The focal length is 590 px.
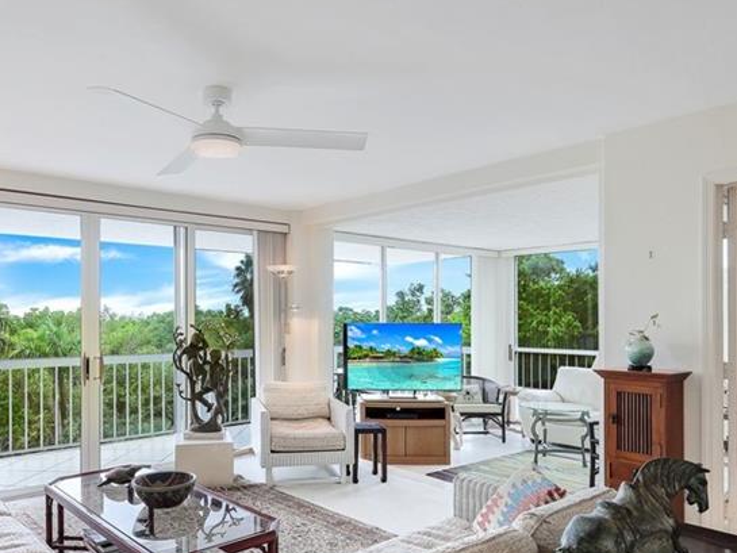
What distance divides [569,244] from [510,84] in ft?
16.5

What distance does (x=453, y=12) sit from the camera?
2.16m

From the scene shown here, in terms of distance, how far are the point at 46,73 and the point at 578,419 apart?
16.4 feet

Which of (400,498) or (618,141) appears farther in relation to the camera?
(400,498)

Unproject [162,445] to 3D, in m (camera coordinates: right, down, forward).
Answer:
(-1.87, 1.53, 4.99)

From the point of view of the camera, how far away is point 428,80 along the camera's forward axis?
2.74 meters

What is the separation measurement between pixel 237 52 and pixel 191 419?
3489 mm

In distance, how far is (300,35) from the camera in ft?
7.42

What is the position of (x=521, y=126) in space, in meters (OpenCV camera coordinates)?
(0.82, -0.82, 3.46)

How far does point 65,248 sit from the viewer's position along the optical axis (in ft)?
14.3

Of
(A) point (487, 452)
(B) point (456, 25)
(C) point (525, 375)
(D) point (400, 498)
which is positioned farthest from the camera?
(C) point (525, 375)

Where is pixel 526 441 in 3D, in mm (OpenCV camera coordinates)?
(1644, 1784, 6432)

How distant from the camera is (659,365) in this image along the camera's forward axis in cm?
342

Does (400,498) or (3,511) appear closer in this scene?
(3,511)

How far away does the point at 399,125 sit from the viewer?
11.0 ft

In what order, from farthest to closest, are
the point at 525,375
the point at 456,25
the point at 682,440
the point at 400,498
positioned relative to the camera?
the point at 525,375, the point at 400,498, the point at 682,440, the point at 456,25

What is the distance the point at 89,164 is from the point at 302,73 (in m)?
2.07

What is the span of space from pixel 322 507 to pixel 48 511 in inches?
70.1

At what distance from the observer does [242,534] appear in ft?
8.19

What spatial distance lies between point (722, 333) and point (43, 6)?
3.47 m

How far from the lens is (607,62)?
2.66 m

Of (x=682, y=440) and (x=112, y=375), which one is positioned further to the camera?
(x=112, y=375)

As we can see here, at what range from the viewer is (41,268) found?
4.25 m
